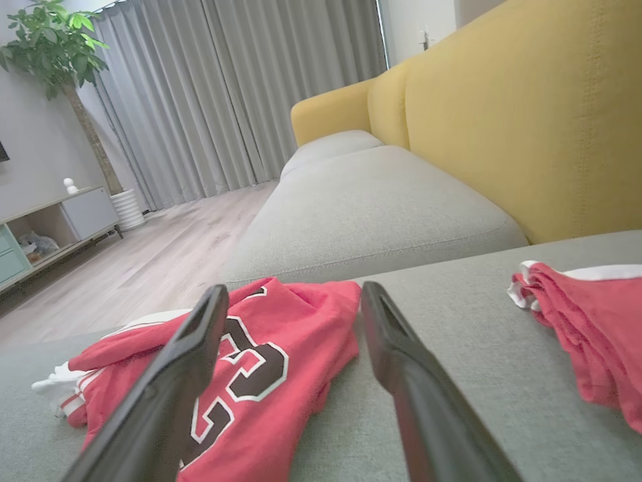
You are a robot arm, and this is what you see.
Q1. The surface at column 221, row 66 and the surface at column 279, row 375: which of them is farther from the lens?
a: the surface at column 279, row 375 b: the surface at column 221, row 66
A1. b

Q2. Less than 5 m between the lens and the surface at column 68, row 31?
a: No b: Yes
A2. b

Q3. what is distance of the surface at column 56, row 153 to the camera
a: 2.69 m b: 4.04 m
A3. a

Q4. Guess how far the surface at column 389, row 50 is from the lens.
a: 4.67 m b: 1.91 m c: 7.30 m d: 2.98 m
A4. d

Q5. which is deeper the surface at column 144, row 384 or the surface at column 204, row 112
a: the surface at column 144, row 384 b: the surface at column 204, row 112
A5. b

